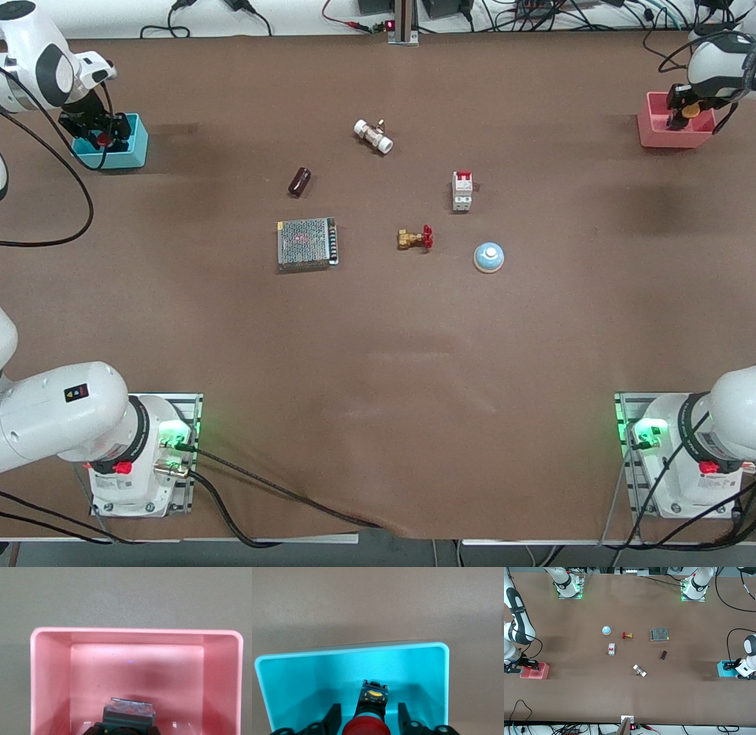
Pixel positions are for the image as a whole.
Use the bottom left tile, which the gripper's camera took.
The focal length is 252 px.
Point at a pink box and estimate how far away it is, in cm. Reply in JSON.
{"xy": [136, 669], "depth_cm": 23.8}
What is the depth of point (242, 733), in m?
0.24
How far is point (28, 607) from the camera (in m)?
0.24
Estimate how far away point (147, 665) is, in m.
0.24
